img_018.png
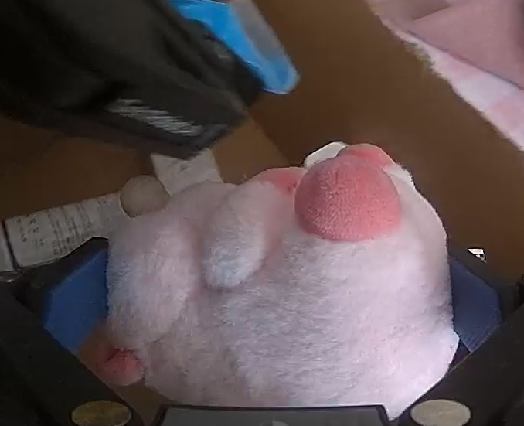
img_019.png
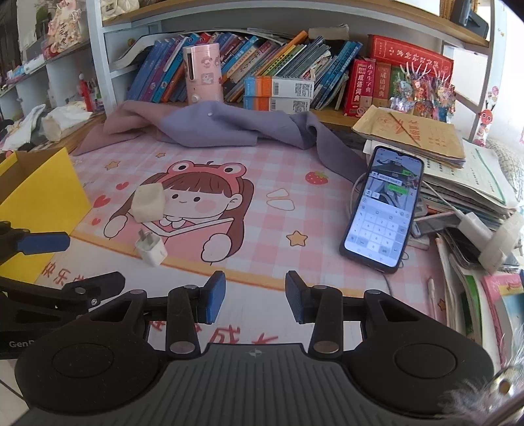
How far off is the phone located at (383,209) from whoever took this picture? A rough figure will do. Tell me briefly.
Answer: Its depth is about 26 cm.
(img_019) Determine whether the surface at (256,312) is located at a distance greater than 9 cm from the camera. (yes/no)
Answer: yes
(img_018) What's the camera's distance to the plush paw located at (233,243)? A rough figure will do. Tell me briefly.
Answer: Estimated at 11 cm.
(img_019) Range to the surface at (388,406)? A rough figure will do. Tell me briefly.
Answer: It's 3 cm away.
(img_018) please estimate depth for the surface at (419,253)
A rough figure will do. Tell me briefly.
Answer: The depth is 11 cm.
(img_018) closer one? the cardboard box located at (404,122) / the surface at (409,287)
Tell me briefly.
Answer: Should be the surface at (409,287).
